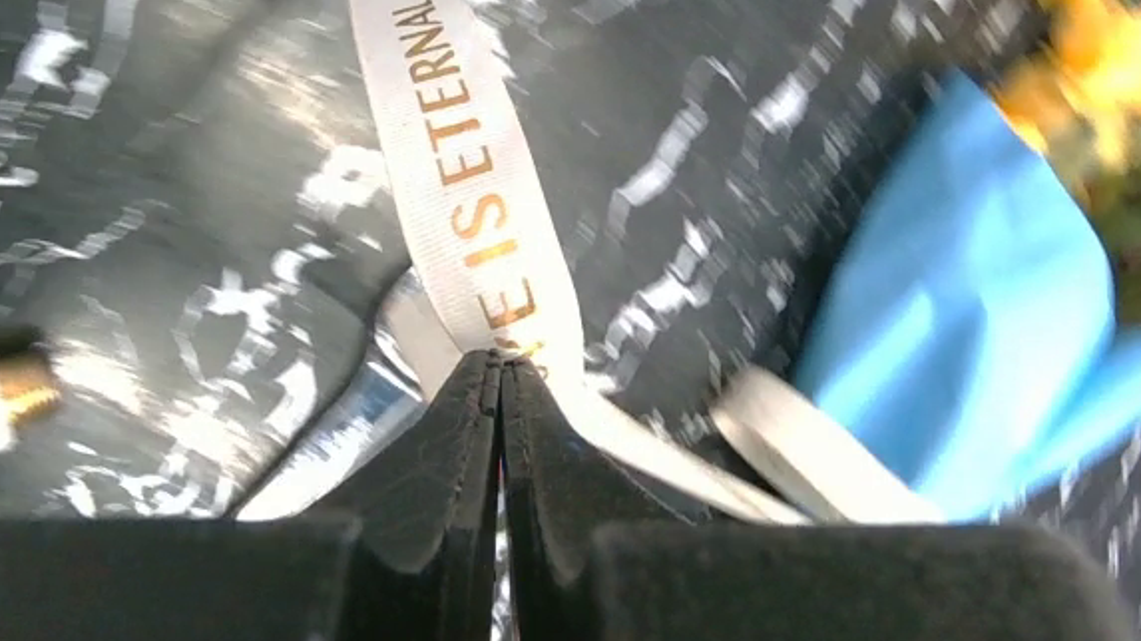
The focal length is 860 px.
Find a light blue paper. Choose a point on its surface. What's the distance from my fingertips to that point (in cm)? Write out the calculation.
Where the fingertips would meet: at (496, 374), depth: about 14.9 cm
Light blue paper: at (974, 363), depth: about 34.4 cm
Forward = object depth - fingertip depth = 34.4 - 14.9 = 19.5 cm
Right of the fingertips: about 18.9 cm
Down from the fingertips: about 1.9 cm
Distance = sqrt(forward^2 + right^2 + down^2) = sqrt(19.5^2 + 18.9^2 + 1.9^2) = 27.2 cm
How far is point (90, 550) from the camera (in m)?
0.033
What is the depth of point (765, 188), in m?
0.371
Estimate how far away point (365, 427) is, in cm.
29.7
